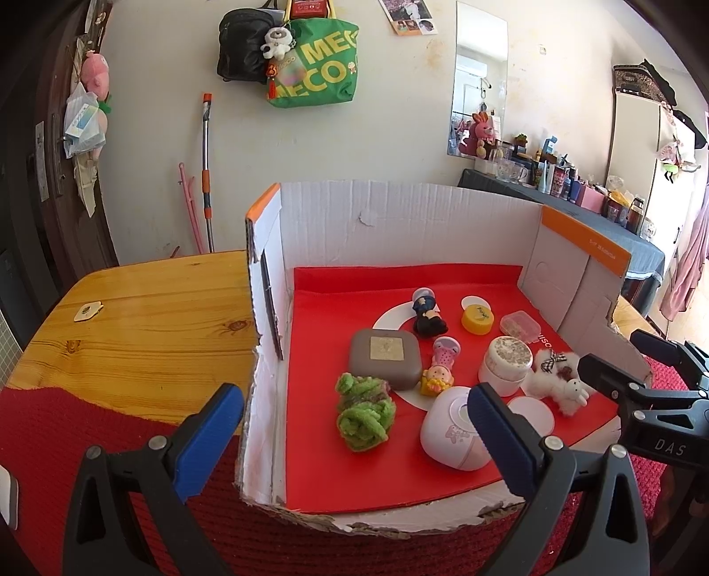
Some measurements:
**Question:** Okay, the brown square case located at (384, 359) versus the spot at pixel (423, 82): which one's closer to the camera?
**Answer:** The brown square case located at (384, 359), by the look of it.

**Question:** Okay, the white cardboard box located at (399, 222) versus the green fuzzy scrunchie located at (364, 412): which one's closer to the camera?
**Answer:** The green fuzzy scrunchie, by the look of it.

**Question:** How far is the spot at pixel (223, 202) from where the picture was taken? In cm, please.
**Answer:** I'd estimate 105.3 cm.

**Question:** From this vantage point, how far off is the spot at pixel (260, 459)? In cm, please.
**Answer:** Depth: 10.5 cm.

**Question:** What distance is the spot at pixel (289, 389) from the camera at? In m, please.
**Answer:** About 0.170 m.

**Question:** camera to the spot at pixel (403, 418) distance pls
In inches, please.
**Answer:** Its depth is about 6.1 in.

